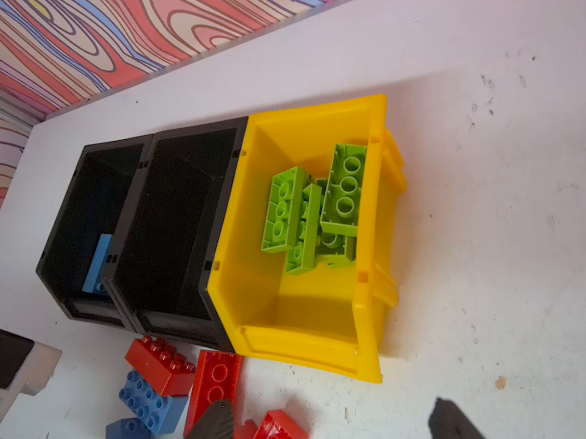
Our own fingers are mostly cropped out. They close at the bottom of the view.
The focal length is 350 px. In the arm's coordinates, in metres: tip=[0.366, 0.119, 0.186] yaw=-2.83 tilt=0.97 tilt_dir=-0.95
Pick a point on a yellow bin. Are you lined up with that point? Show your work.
Yellow bin: pixel (265, 298)
Where the gripper would land, going straight down: (438, 411)
Error right in the image ≈ -0.127 m
Error up in the image ≈ 0.077 m
Image right, in the arm's axes = (cos(yaw), sin(yaw)) = (cos(-2.83), sin(-2.83)) = (-0.952, -0.307)
Image up, in the arm's axes = (-sin(yaw), cos(yaw)) = (0.307, -0.952)
Move = error right × image right + error up × image up = -0.127 × (-0.952, -0.307) + 0.077 × (0.307, -0.952) = (0.145, -0.034) m
Target = tip + move = (0.366, 0.119) + (0.145, -0.034) = (0.511, 0.085) m
Length of the move = √(0.145² + (-0.034)²) = 0.149 m
Lined up (within 0.02 m)? 0.149 ≥ 0.02, so no
